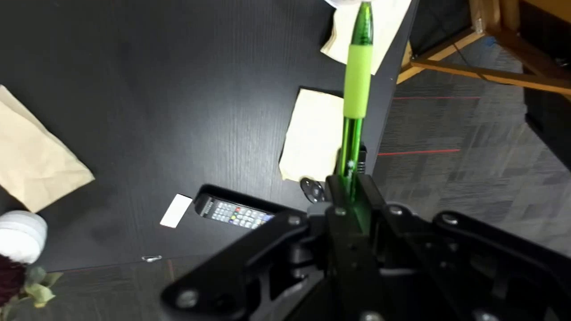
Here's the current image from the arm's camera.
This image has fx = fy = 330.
Taking depth into account, what's the distance between the surface at (520, 163) and the surface at (447, 193) (metres)? Roughly is fine. Just the number.
0.53
For my depth test, please say which of the surface at (304, 201) and the surface at (176, 68) is the farther object.
surface at (304, 201)
Tell me whether the surface at (537, 213) is closer to the camera than the surface at (154, 181). Answer yes or no.
No
What distance is the surface at (447, 193) from the camera at (metres)? Roughly is fine. Just the number.
2.22
